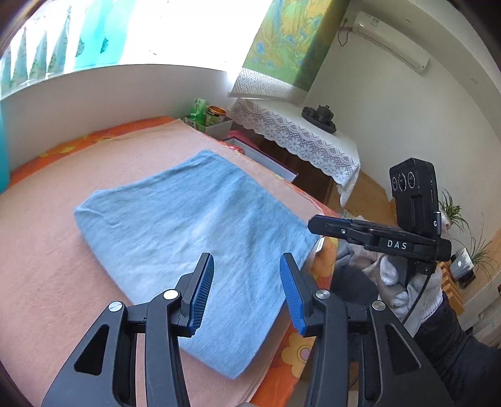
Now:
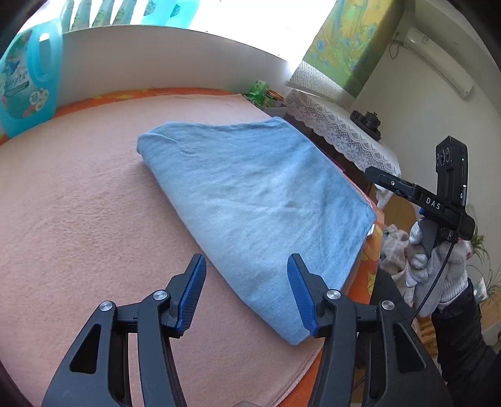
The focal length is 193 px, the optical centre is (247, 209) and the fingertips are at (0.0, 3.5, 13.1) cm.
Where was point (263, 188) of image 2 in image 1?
[183, 243]
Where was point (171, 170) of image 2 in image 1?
[101, 245]
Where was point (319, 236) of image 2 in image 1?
[245, 280]
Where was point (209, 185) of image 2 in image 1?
[132, 254]
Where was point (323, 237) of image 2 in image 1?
[249, 279]
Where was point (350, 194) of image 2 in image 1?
[286, 220]
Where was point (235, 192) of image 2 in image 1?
[157, 254]
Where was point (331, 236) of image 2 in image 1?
[259, 276]
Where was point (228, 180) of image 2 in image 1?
[150, 244]
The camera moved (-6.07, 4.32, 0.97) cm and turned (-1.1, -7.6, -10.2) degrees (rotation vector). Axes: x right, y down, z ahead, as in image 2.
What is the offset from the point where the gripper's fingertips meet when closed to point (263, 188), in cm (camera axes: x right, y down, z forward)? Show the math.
In image 1: (183, 243)
Lens distortion: small
With the camera's turn undone = (183, 243) rotated by (1.1, 7.6, 10.2) degrees = (206, 229)
Disparity in x = 206 - 263 = -57 px
Pixels from centre = 206 - 247 = -41 px
Depth = (focal length × move right - pixels from centre × move ahead) / disparity = (193 × (-6.07) - (-41) × 0.97) / (-57) = (-1171.51 - (-39.77)) / (-57) = -1131.74 / (-57) = 19.9 cm
Right of the camera = (x - centre x) × depth / focal length = (263 - 247) × 19.9 / 193 = 1.6 cm
Down from the camera = (y - centre y) × depth / focal length = (188 - 209) × 19.9 / 193 = -2.2 cm
Offset = (right, down, depth) - fingertips = (1.6, -2.2, 19.9) - (0.0, 3.5, 13.1) = (1.6, -5.7, 6.8) cm
Is that point where the fingertips would close? no
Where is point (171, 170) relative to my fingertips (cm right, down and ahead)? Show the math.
In image 1: (101, 245)
Lens distortion: too large to triangulate
Depth by eye ≈ 16.3 cm
Right of the camera ≈ -6.9 cm
Down from the camera ≈ -3.6 cm
Offset = (right, down, depth) - fingertips = (-6.9, -3.6, 16.3) - (0.0, 3.5, 13.1) = (-6.9, -7.1, 3.2) cm
Is that point where the fingertips would close? no
